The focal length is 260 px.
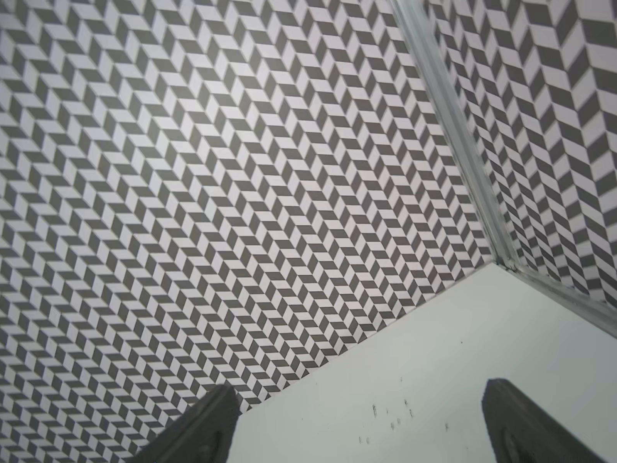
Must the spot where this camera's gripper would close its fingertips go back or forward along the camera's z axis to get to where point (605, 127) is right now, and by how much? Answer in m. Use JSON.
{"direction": "forward", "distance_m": 0.127}

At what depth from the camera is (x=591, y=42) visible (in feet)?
0.659

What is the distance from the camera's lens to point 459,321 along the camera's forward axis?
1.362 feet

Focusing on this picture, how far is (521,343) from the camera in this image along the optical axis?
0.319 metres

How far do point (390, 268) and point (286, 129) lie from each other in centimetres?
31.3

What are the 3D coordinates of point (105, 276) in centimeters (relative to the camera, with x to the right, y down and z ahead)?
(-36.8, 7.8, 51.7)

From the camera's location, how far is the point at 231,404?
8.8 centimetres

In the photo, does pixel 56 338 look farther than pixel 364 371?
Yes

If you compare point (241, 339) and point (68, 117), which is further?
point (241, 339)

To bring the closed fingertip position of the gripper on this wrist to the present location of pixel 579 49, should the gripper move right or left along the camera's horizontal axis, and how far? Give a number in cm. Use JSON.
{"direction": "right", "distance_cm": 23.4}

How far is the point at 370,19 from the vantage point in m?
0.400

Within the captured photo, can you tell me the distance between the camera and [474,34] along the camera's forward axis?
12.55 inches

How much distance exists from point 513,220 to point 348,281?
1.069 ft

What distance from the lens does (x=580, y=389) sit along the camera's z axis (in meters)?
0.240

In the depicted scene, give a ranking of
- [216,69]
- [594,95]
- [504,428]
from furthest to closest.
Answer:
[216,69] → [594,95] → [504,428]

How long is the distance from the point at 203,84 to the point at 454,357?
0.546 m

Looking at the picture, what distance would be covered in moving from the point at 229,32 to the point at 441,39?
0.321 meters

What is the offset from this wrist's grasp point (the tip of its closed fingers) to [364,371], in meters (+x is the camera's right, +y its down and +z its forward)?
(0.093, 0.188, 0.368)

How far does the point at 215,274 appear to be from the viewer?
517 millimetres

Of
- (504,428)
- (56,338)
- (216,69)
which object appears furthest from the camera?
(56,338)

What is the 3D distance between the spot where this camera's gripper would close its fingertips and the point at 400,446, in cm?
31.1

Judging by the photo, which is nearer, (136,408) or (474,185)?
(474,185)

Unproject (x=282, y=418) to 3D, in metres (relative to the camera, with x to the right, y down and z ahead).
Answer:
(-0.048, 0.334, 0.495)

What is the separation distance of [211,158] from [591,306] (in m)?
0.617

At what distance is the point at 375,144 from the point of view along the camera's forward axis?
1.467 ft

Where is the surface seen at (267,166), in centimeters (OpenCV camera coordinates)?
(-6.6, -10.3, 45.7)

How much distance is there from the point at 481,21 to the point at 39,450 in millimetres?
1084
